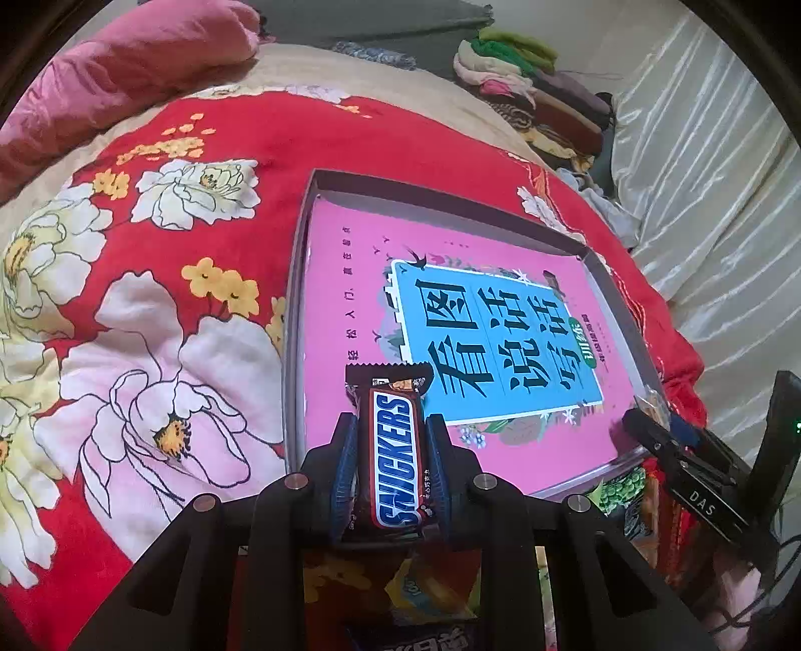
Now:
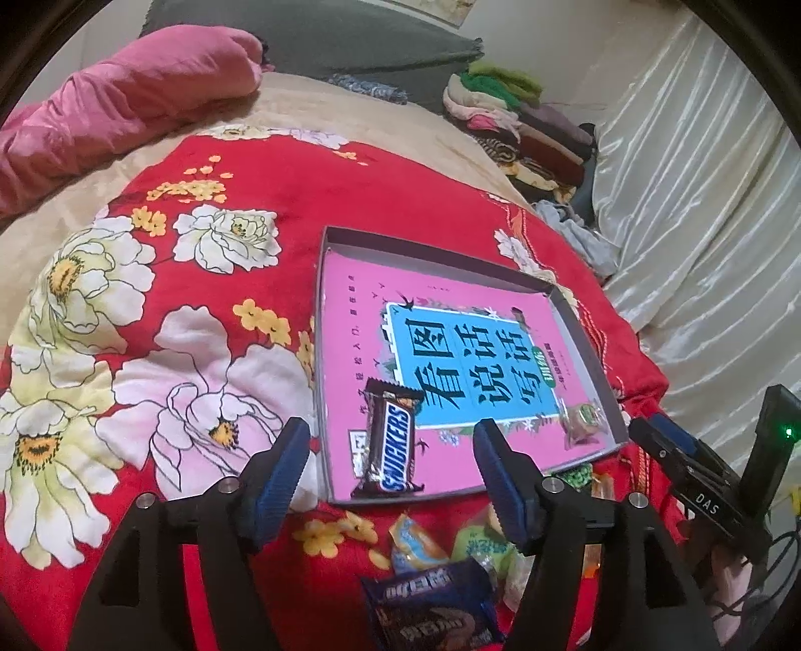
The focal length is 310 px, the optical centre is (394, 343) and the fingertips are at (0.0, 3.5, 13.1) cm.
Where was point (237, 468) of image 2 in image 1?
[174, 487]
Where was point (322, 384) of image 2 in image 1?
[299, 367]
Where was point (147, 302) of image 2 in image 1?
[92, 273]
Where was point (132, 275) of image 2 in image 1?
[82, 245]
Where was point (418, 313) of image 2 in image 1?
[432, 273]
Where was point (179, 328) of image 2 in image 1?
[123, 300]
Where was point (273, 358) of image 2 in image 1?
[232, 334]
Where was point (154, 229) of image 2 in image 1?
[116, 191]
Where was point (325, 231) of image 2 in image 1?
[313, 174]
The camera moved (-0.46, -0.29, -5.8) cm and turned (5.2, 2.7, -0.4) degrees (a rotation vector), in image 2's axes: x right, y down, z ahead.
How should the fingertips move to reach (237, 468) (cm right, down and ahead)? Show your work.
Same point in image 1: (174, 487)
Lens distortion: too large to triangulate
Depth by eye ≈ 13.2 cm
Right of the camera ≈ -7.9 cm
Down from the camera ≈ 6.3 cm
From the fingertips = (right, down, depth) − fingertips = (-7.9, 6.3, 13.2) − (0.0, 3.5, 13.1) = (-7.9, 2.8, 0.1) cm
Between the fingers? no
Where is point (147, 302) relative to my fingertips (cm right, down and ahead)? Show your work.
Same point in image 1: (92, 273)
Lens distortion: too large to triangulate
Depth by eye ≈ 15.8 cm
Right of the camera ≈ -16.6 cm
Down from the camera ≈ -2.8 cm
From the fingertips = (right, down, depth) − fingertips = (-16.6, -2.8, 15.8) − (0.0, 3.5, 13.1) = (-16.6, -6.3, 2.7) cm
Between the fingers? no
